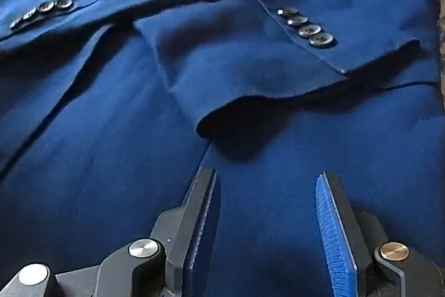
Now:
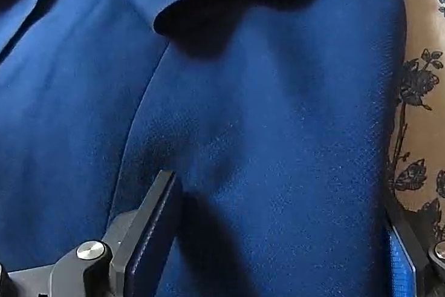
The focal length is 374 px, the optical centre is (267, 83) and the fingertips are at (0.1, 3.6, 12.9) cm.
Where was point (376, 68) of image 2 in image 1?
[413, 191]
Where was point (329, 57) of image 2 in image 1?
[372, 173]
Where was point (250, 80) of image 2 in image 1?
[291, 195]
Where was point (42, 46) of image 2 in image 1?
[81, 130]
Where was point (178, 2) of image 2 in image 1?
[222, 108]
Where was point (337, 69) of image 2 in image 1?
[379, 187]
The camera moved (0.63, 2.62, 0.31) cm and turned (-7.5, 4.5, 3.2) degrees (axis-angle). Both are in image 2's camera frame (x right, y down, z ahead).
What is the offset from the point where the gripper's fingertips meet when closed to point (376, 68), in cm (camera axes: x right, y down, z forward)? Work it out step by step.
Same point in image 1: (413, 191)
Lens distortion: too large to triangulate
Depth by eye ≈ 13.5 cm
Right of the camera ≈ 4.1 cm
Down from the camera ≈ -0.6 cm
From the fingertips = (right, down, depth) - fingertips = (4.1, -0.6, 13.5) - (0.1, 3.6, 12.9) = (4.0, -4.2, 0.6) cm
Between the fingers? no
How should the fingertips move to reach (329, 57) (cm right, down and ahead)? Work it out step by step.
Same point in image 1: (372, 173)
Lens distortion: too large to triangulate
Depth by eye ≈ 14.4 cm
Right of the camera = (x - centre x) * depth / focal length = (329 - 267) * 14.4 / 374 = 2.4 cm
Down from the camera = (y - centre y) * depth / focal length = (57 - 83) * 14.4 / 374 = -1.0 cm
From the fingertips = (right, down, depth) - fingertips = (2.4, -1.0, 14.4) - (0.1, 3.6, 12.9) = (2.3, -4.6, 1.5) cm
Between the fingers? no
